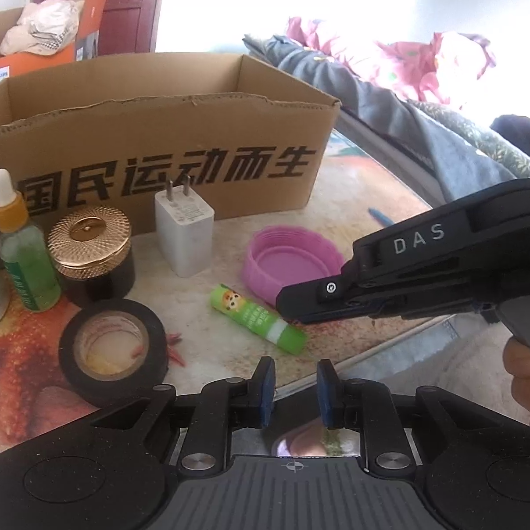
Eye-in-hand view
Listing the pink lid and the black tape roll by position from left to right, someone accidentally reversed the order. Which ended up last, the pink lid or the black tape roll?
the black tape roll

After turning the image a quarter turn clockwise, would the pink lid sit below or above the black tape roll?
below

